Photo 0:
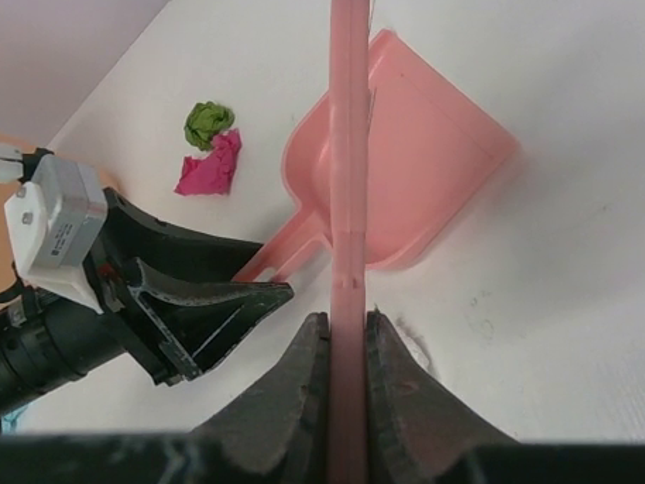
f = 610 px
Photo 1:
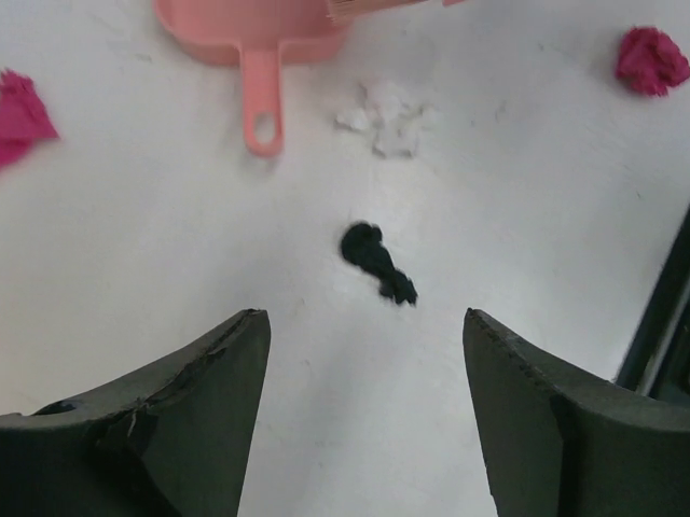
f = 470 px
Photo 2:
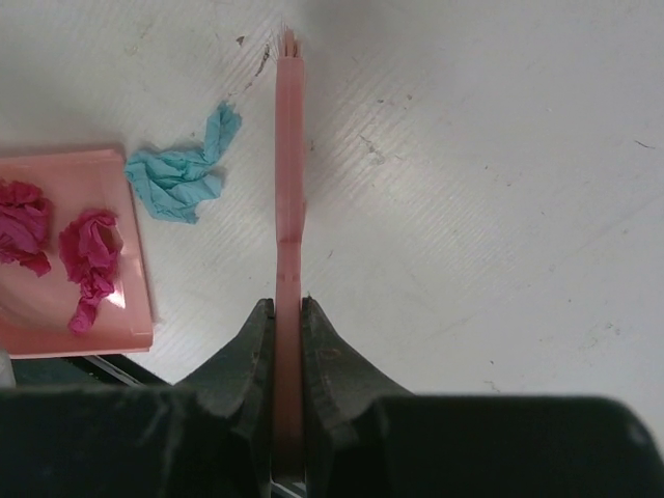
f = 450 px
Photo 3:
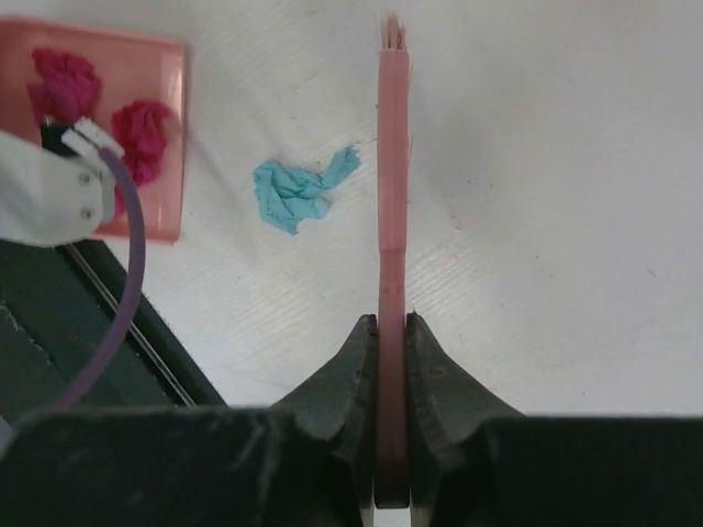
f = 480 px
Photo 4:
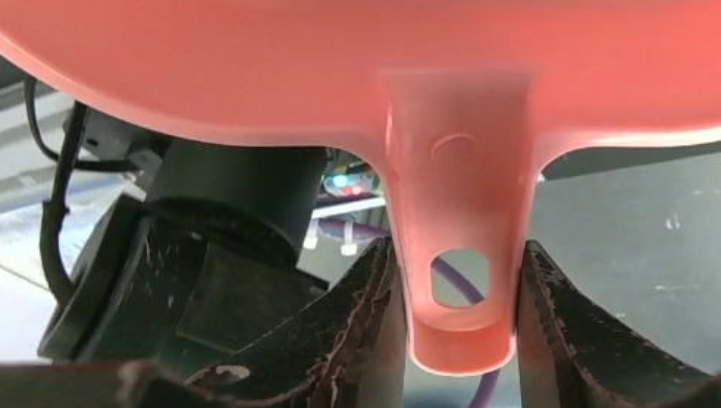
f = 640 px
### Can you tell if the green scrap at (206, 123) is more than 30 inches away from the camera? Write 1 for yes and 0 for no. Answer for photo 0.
0

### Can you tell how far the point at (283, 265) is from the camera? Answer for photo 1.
13.1 inches

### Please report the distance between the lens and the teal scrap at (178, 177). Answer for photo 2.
10.8 inches

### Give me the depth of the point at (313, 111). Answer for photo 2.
10.4 inches

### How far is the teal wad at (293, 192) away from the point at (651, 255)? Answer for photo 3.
10.8 inches

